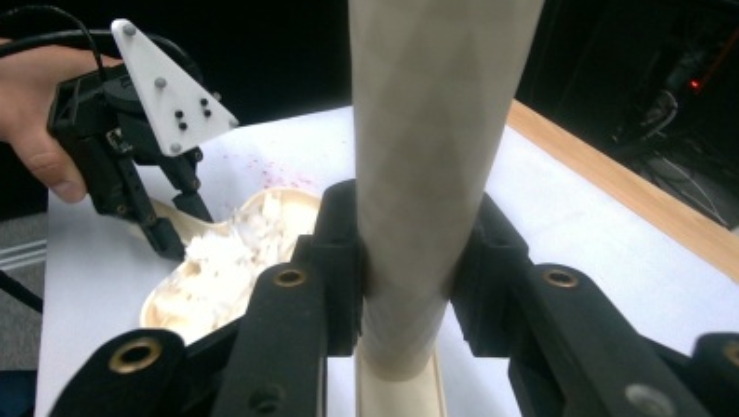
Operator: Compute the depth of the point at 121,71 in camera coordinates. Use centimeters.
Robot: 24.0 cm
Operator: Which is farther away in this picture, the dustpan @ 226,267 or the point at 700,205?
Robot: The point at 700,205
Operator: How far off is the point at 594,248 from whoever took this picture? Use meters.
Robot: 0.358 m
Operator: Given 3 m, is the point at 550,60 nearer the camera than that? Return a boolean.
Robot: True
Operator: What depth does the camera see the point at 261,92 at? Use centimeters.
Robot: 71.4 cm
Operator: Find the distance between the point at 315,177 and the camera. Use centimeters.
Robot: 40.5 cm
